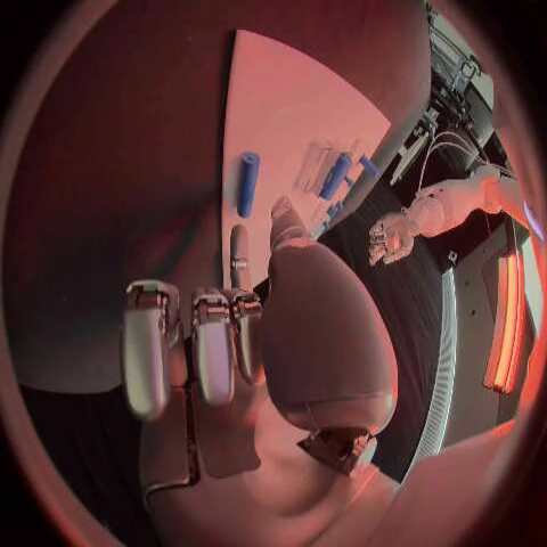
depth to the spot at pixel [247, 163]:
10cm.
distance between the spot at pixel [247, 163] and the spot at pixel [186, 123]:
5cm.
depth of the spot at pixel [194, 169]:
9cm.
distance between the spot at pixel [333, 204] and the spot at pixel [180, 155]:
33cm.
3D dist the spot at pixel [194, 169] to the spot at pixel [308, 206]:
21cm.
